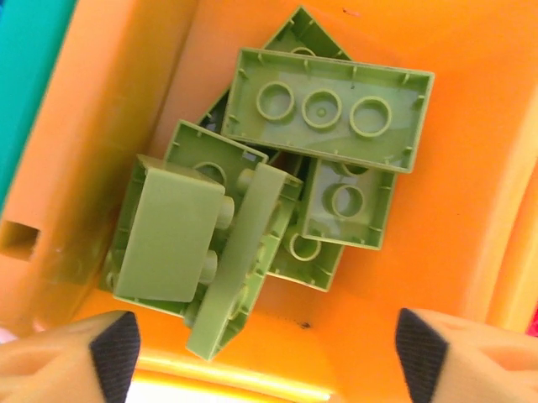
TCP correction for the long lime green brick at (301, 35) (inches; use signs: + is left and down) ... -0.7, -3.0
